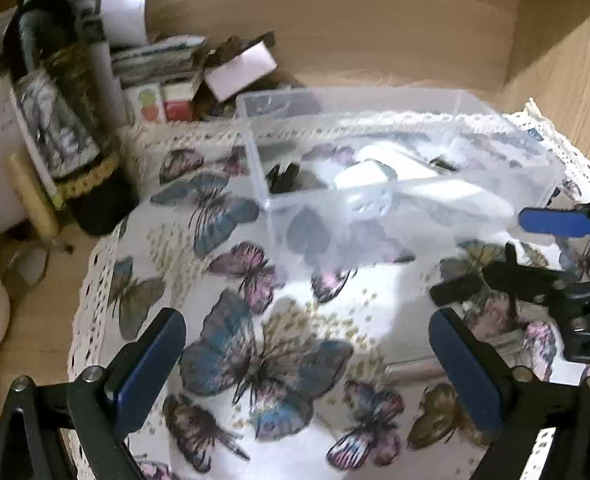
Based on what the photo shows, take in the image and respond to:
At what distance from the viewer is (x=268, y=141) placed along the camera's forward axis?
303mm

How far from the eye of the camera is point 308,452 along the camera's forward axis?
0.123 m

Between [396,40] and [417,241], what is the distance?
31.9 cm

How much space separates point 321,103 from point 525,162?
0.695 ft

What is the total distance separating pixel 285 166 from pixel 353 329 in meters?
0.179

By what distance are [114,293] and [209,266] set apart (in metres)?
0.076

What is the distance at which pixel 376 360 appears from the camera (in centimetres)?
15.8

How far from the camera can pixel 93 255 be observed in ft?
0.712

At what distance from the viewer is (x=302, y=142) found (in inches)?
12.55

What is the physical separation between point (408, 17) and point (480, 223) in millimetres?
317

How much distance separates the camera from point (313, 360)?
0.523 feet

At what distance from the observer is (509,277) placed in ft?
0.414

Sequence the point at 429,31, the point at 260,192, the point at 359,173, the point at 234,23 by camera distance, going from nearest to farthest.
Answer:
the point at 260,192 → the point at 359,173 → the point at 234,23 → the point at 429,31

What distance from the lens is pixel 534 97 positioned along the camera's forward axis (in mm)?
338

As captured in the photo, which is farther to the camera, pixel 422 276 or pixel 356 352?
pixel 422 276

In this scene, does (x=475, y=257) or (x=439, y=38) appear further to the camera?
(x=439, y=38)

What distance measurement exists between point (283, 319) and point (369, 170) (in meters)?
0.125

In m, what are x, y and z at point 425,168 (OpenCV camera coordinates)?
(0.108, -0.058, 0.227)

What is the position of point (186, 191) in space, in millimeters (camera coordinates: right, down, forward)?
(-96, -42, 249)

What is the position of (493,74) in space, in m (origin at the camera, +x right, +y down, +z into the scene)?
(0.351, -0.291, 0.385)

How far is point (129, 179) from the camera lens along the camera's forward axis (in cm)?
25.2

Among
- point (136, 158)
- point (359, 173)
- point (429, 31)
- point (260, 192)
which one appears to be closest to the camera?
point (260, 192)
